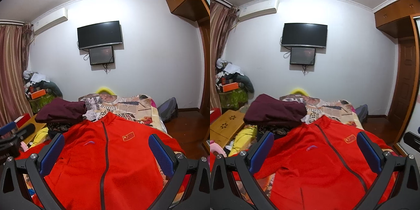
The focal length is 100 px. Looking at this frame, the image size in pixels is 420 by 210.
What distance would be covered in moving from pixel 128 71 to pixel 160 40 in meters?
0.849

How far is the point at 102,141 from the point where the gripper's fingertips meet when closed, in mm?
366

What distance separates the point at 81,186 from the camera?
0.687 feet

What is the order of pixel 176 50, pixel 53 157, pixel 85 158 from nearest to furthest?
pixel 53 157
pixel 85 158
pixel 176 50

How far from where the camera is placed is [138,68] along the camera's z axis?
1.499 metres

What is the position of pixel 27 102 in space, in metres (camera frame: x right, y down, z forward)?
(-1.481, -0.064, 1.484)

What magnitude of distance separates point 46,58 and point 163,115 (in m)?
2.425

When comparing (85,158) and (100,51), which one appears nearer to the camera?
(85,158)

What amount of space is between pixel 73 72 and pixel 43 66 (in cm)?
76.7

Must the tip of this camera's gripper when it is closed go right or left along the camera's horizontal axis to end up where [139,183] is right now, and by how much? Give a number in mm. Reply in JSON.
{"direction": "right", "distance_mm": 91}

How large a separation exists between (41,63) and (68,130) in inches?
76.10

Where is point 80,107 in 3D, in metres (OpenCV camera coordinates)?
(-0.129, 0.011, 0.520)

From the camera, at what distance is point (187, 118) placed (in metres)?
1.386

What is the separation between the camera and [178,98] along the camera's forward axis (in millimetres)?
1560

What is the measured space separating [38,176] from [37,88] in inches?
71.01

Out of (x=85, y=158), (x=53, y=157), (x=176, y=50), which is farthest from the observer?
(x=176, y=50)

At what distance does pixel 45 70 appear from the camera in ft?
5.639

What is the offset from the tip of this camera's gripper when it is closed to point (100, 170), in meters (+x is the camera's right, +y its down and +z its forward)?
(-0.016, 0.175, 0.147)

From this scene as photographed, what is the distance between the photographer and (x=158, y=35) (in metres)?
1.194

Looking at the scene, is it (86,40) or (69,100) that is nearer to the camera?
(86,40)

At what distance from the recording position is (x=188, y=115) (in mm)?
1457

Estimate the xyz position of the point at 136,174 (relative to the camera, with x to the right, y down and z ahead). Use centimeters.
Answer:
(9.1, 20.0, 22.7)

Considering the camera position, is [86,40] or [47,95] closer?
[86,40]

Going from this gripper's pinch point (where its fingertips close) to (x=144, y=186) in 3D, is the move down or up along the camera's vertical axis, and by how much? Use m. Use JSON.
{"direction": "down", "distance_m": 0.171}

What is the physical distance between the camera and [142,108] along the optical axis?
87.7 centimetres

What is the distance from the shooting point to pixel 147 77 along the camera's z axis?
5.018 ft

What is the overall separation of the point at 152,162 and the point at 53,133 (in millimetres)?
524
